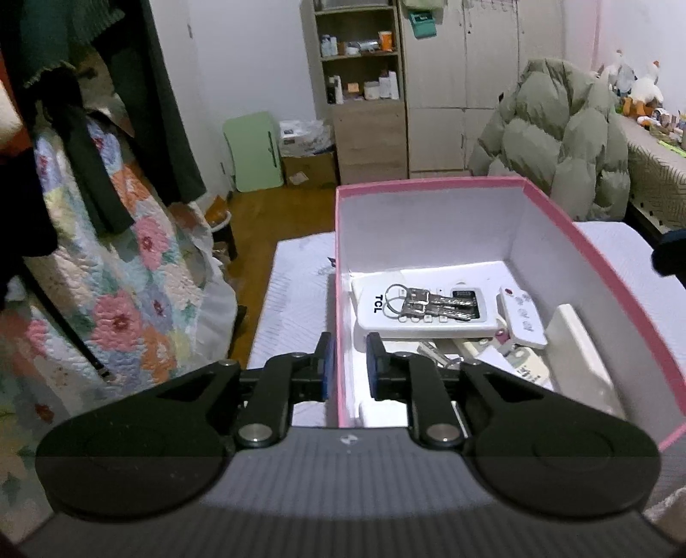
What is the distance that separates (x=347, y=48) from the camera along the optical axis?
1590mm

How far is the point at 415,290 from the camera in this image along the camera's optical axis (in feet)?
0.90

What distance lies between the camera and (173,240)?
0.90 meters

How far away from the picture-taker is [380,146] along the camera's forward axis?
6.174 ft

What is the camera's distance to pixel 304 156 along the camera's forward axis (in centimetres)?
202.0

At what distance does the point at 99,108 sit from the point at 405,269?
86.0cm

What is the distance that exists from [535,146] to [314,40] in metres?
1.53

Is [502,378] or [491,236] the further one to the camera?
[491,236]

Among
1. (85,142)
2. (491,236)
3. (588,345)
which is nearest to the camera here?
(588,345)

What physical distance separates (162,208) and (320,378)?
979 millimetres

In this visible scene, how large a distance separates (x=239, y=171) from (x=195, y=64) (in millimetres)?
889

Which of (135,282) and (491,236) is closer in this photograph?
(491,236)

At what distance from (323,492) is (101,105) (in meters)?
0.96

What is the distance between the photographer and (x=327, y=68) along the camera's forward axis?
168.8 centimetres

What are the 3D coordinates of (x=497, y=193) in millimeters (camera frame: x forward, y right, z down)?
(294, 154, -73)

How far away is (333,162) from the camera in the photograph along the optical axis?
2034 millimetres

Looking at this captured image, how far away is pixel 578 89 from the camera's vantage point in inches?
24.25

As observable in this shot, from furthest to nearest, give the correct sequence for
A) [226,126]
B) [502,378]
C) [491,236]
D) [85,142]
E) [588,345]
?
[226,126]
[85,142]
[491,236]
[588,345]
[502,378]

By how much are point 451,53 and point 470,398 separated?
1979 mm

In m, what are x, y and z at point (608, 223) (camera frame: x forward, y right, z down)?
(0.387, 0.428, -0.069)

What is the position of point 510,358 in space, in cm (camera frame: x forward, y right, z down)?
(23.0, 13.5, 7.5)

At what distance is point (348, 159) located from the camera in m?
1.94

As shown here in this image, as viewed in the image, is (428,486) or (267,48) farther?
(267,48)
